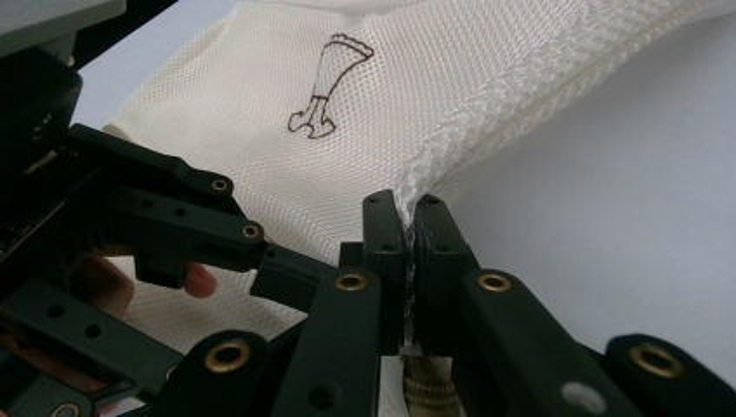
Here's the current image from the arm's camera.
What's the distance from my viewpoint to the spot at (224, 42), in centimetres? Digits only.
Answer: 35.3
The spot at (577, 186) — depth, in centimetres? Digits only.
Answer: 17.3
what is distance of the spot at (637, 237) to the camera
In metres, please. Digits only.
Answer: 0.154
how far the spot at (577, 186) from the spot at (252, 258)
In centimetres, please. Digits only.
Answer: 14.5
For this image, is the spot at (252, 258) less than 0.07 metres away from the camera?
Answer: Nope.
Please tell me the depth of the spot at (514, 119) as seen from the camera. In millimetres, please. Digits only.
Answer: 130
